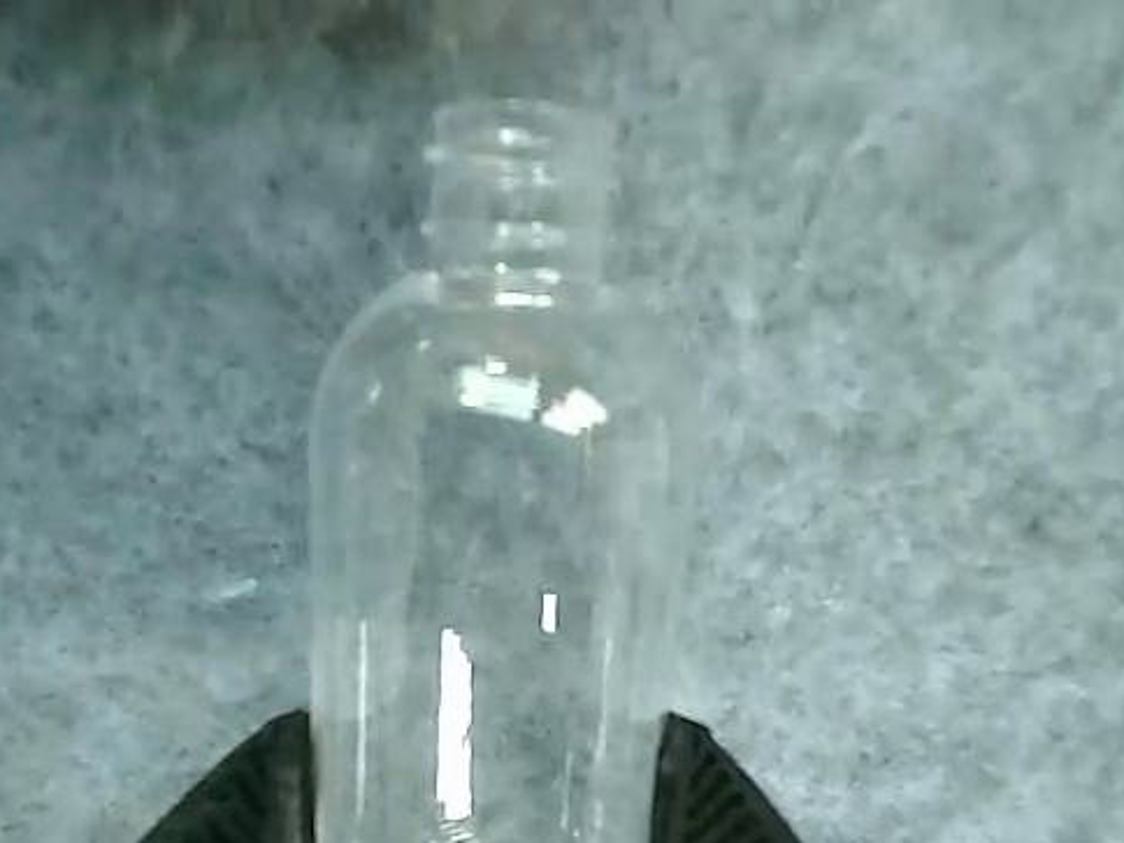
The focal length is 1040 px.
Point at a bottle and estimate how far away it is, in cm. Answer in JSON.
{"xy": [491, 546], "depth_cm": 12.2}
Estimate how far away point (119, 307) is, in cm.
12.7
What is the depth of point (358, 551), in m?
0.125
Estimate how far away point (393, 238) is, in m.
0.122
